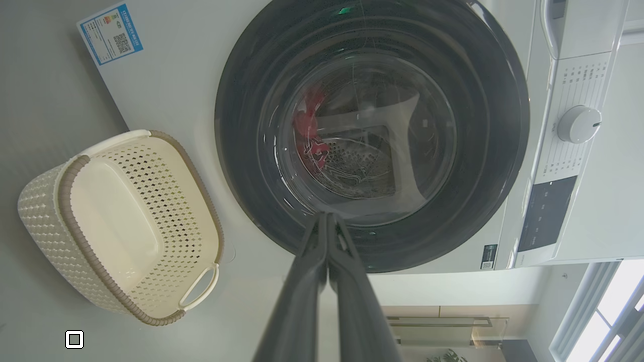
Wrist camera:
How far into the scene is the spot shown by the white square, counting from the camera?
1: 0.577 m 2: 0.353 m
2
